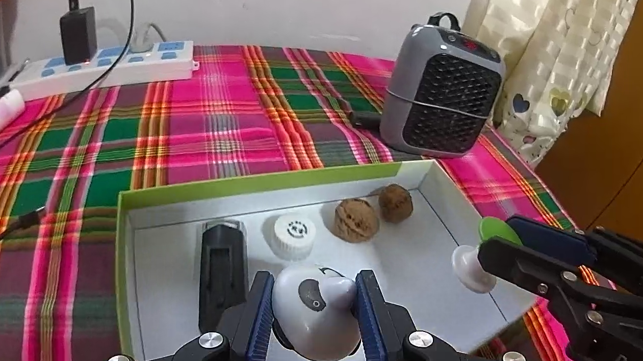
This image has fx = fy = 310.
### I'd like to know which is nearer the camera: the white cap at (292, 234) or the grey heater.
The white cap

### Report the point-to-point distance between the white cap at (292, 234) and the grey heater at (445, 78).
Approx. 19 cm

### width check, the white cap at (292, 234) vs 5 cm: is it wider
No

